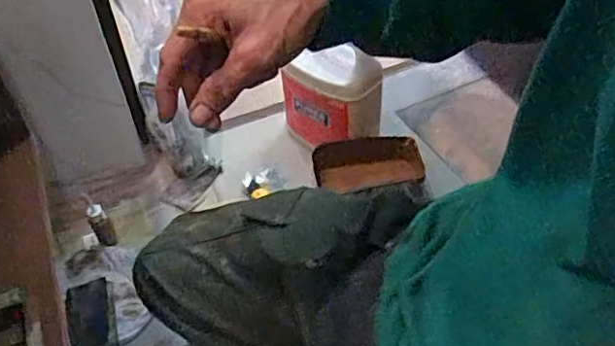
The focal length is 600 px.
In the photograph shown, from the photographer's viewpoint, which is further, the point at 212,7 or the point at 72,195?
the point at 72,195

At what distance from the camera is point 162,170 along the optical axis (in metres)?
1.11

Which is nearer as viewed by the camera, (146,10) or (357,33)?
(357,33)

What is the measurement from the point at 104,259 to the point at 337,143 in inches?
17.17

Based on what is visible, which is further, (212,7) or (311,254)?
(311,254)

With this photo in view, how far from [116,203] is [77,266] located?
6.38 inches

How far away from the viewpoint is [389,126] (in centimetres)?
120.7

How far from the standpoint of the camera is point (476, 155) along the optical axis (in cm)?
108.3

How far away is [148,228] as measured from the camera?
104.2cm

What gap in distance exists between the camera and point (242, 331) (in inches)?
25.84

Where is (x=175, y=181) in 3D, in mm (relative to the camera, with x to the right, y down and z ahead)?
(-241, 15, 1074)

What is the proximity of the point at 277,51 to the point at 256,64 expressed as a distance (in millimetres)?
16

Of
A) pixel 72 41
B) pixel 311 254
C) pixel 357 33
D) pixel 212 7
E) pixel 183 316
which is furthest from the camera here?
pixel 72 41

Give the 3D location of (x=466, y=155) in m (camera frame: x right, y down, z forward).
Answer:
(0.283, -0.032, 1.086)

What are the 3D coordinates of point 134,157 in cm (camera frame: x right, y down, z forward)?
(-31.5, -2.7, 107.0)

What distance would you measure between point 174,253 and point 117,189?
42.2cm

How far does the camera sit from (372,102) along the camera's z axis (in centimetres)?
101.7

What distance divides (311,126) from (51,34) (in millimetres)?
432

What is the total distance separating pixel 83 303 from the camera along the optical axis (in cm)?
89.7

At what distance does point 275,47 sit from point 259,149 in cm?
72.1

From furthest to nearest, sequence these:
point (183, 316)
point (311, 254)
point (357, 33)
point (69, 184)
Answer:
point (69, 184)
point (183, 316)
point (311, 254)
point (357, 33)

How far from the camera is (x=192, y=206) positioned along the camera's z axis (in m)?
1.07

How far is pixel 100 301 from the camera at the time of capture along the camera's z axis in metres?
0.90
